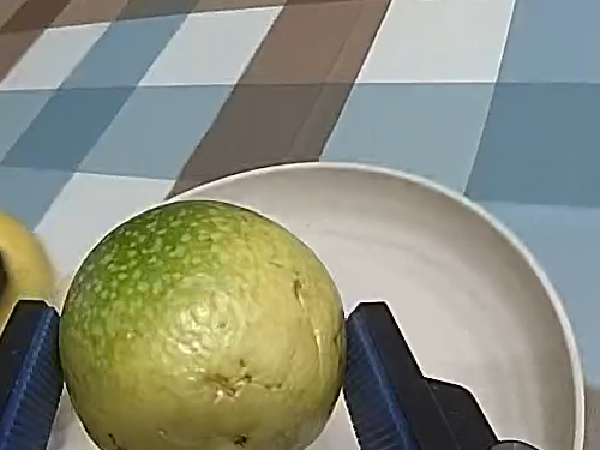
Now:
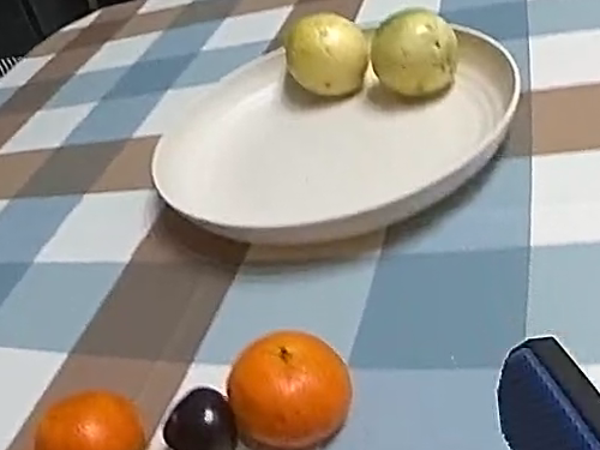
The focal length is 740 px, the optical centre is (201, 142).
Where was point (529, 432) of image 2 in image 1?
on the gripper
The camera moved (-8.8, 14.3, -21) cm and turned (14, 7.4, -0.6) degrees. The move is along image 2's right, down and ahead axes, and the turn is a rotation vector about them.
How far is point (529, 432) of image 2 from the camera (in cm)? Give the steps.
Same point in image 1: it moves with the camera, so can't triangulate
Depth: about 9.7 cm
